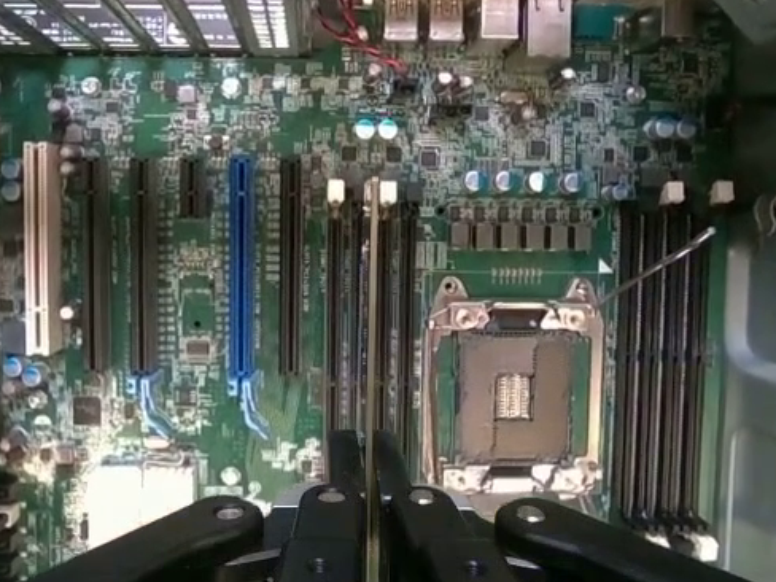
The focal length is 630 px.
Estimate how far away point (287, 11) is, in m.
0.20
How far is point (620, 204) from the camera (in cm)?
26.5
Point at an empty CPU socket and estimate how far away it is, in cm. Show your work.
Pixel: (512, 388)
Edge pixels: (520, 336), (520, 461)
Size in pixels = 461 - 336 = 125 px
Actual size ≈ 5.4 cm
Distance from the camera = focal length · actual size / size in pixels = 630 · 5.4 / 125 = 27.2 cm
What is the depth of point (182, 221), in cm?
26.4
